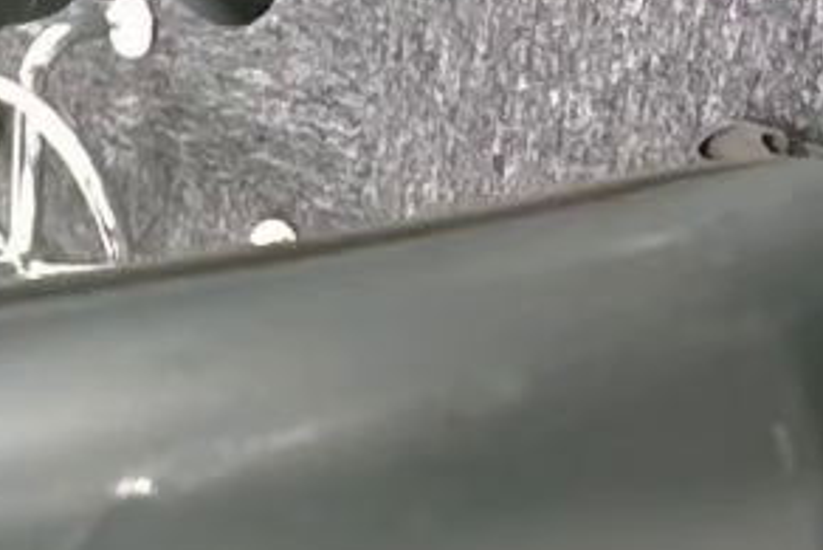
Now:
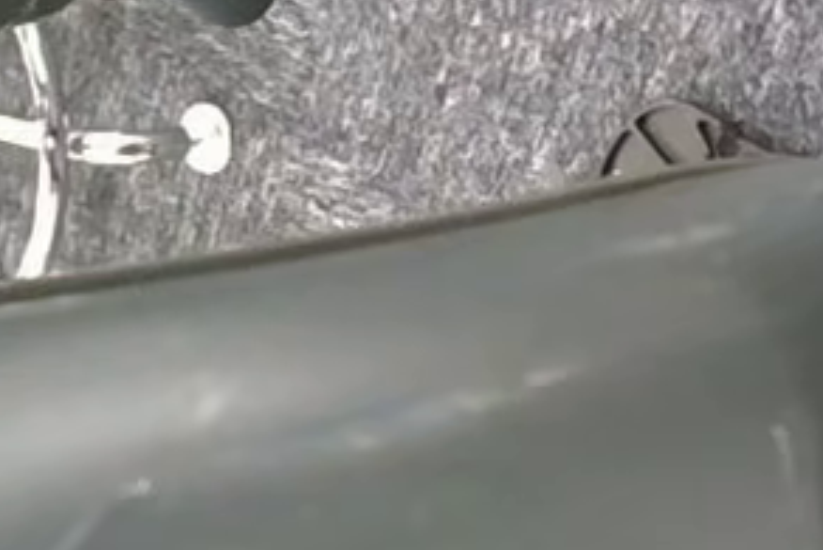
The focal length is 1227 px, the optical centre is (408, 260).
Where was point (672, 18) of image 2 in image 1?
[715, 41]
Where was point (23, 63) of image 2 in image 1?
[91, 214]
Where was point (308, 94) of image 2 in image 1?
[370, 190]
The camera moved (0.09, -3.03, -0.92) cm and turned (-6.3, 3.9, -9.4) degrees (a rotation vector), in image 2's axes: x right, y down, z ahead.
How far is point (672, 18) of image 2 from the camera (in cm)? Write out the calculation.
Same point in image 1: (715, 41)
Lens distortion: small
Corrected for the turn = (715, 41) rotated by (6.3, -3.9, 9.4) degrees = (677, -49)
Disparity in y = -49 - 18 = -67 px
Pixels from centre = -49 - 260 = -309 px
Depth = (focal length * move down - pixels from centre * move ahead) / disparity = (1227 * (-3.03) - (-309) * (-0.92)) / (-67) = (-3717.81 - 284.28) / (-67) = -4002.09 / (-67) = 59.7 cm
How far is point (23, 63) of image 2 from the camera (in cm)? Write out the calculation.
Same point in image 1: (91, 214)
Lens distortion: small
Corrected for the turn = (91, 214) rotated by (6.3, -3.9, 9.4) degrees = (19, 16)
Disparity in y = 16 - 63 = -47 px
Pixels from centre = 16 - 260 = -244 px
Depth = (focal length * move down - pixels from centre * move ahead) / disparity = (1227 * (-3.03) - (-244) * (-0.92)) / (-47) = (-3717.81 - 224.48) / (-47) = -3942.29 / (-47) = 83.9 cm
